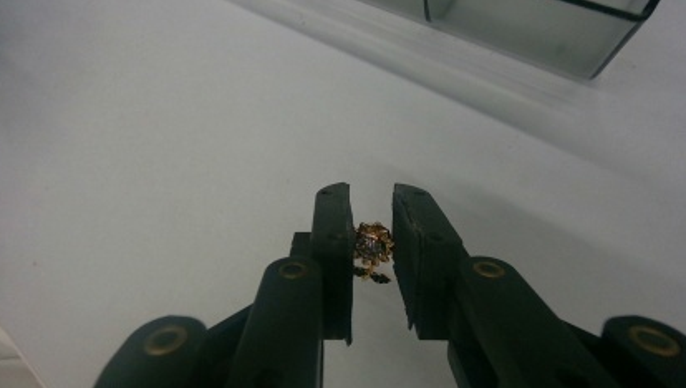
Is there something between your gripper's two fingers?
Yes, a small shiny object.

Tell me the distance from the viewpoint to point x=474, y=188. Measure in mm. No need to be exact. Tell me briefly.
Around 136 mm.

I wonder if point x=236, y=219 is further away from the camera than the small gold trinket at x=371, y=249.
Yes.

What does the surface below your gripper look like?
It is a plain, smooth, whitish surface.

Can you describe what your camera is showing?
My dark gripper fingers are on either side of a small, ornate gold-coloured object above a pale surface, with part of a clear divided container at the top right.

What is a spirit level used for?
It is used to check whether a surface is perfectly horizontal or vertical.

